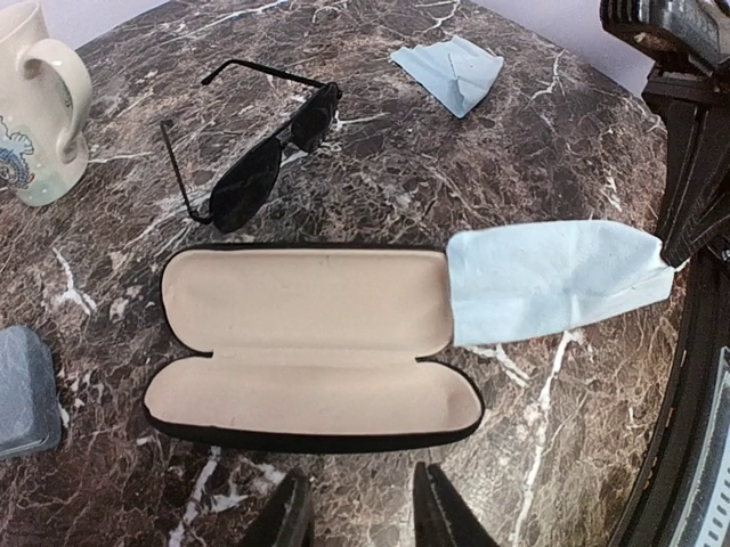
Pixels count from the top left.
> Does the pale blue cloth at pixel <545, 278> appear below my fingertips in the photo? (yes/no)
no
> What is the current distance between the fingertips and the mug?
0.279 m
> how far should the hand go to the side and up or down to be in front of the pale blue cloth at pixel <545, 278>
right 0.093 m; up 0.011 m
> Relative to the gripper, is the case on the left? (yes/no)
yes
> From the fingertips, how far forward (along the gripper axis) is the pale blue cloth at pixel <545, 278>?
0.104 m
